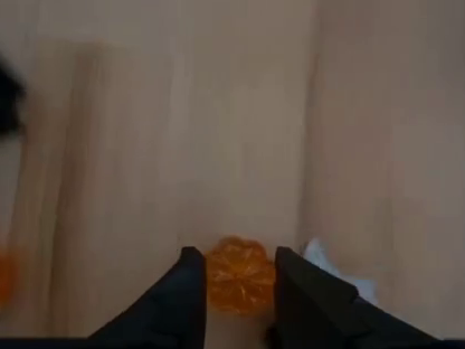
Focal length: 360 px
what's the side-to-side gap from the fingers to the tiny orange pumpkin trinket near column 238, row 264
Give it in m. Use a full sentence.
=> For the fingers to line up with the tiny orange pumpkin trinket near column 238, row 264, the hand should shift 0.003 m left.
